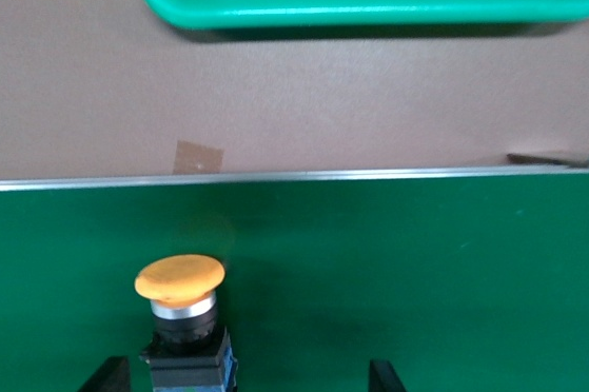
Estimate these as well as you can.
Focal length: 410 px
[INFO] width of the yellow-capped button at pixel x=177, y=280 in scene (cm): 3.9
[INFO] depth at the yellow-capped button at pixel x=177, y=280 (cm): 17.4
